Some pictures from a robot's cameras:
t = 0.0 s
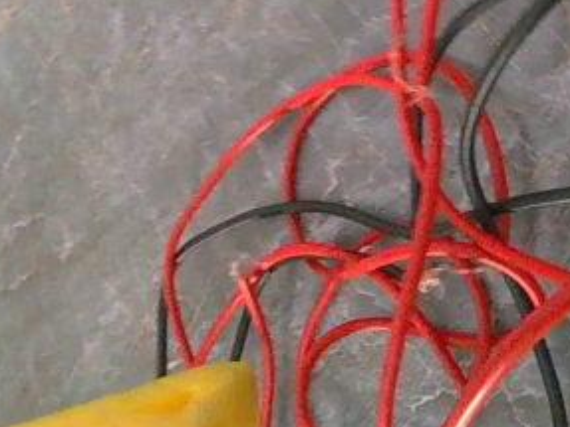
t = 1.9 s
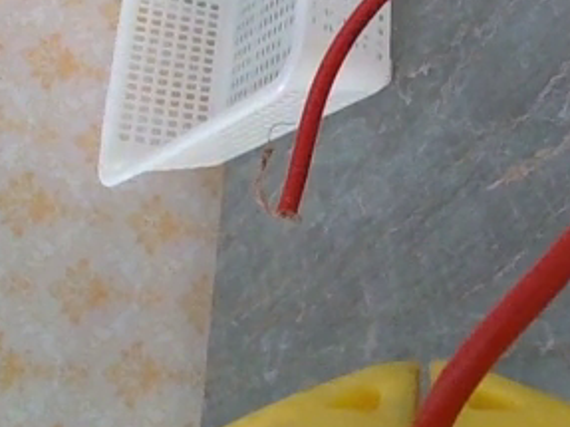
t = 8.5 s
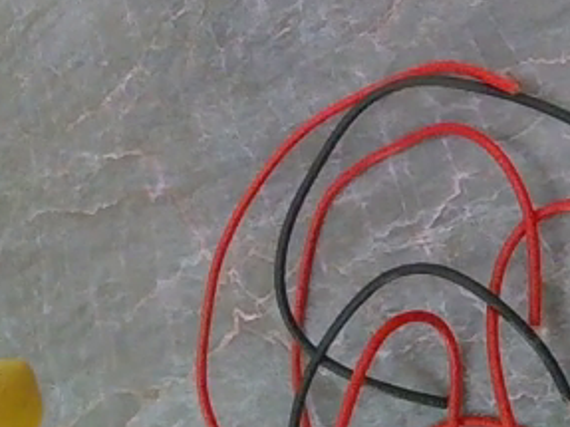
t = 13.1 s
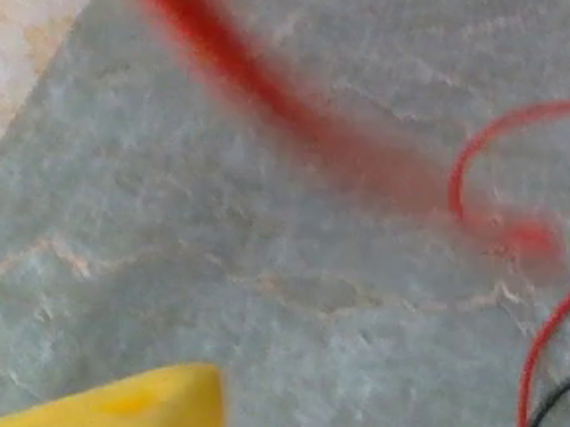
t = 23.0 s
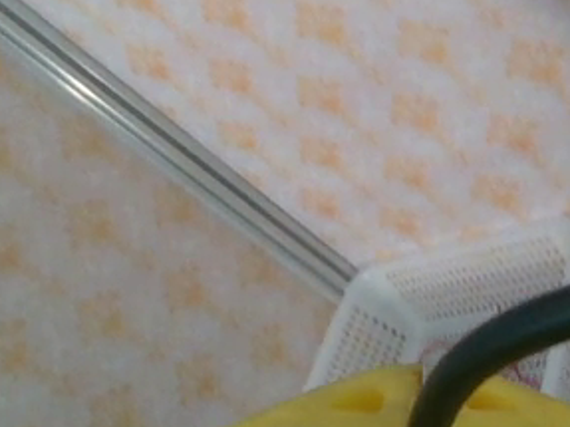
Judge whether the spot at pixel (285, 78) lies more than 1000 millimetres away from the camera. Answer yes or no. no
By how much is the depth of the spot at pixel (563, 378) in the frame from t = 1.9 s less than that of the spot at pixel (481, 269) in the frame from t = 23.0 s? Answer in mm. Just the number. 448
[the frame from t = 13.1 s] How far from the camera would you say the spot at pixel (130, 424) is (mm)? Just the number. 82
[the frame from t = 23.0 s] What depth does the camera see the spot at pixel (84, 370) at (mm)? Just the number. 815
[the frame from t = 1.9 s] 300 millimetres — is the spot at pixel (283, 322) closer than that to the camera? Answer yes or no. no
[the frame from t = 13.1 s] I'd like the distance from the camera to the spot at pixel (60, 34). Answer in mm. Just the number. 690
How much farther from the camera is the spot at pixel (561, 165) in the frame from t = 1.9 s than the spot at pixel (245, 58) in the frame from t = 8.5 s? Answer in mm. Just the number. 121
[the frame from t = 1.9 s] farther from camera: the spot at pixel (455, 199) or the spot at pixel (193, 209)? spot at pixel (193, 209)
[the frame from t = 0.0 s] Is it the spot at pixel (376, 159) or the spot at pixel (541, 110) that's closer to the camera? spot at pixel (541, 110)
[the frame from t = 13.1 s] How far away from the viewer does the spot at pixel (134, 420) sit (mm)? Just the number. 82
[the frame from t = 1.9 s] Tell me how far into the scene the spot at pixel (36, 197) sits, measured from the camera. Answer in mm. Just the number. 765
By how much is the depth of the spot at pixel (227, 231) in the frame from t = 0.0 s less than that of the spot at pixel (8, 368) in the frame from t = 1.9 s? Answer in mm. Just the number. 485
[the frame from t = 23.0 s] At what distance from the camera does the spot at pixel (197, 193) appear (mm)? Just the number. 915
